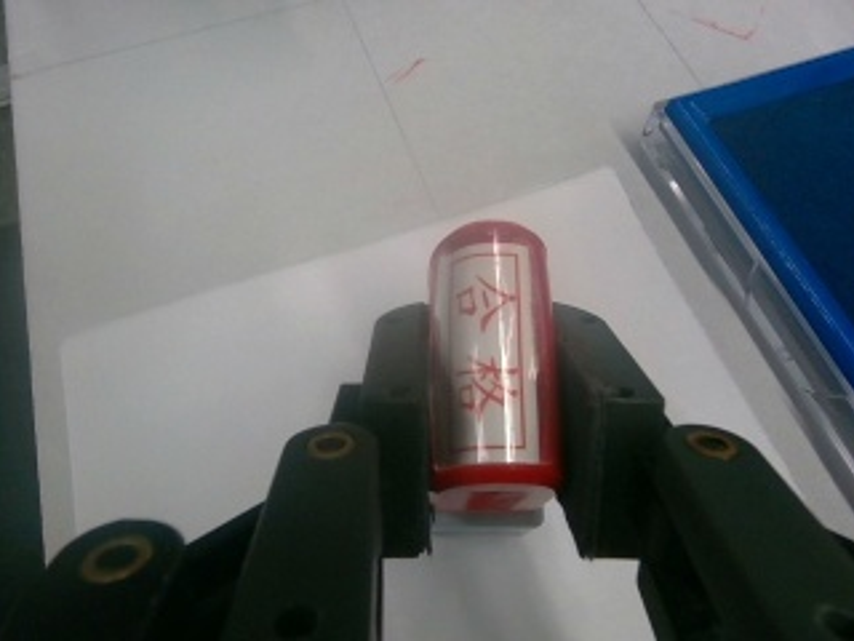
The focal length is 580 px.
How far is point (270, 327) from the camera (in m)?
0.141
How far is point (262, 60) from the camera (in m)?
0.181
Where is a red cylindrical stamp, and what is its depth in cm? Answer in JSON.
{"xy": [495, 447], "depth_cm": 8.1}
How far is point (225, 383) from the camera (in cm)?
13.6
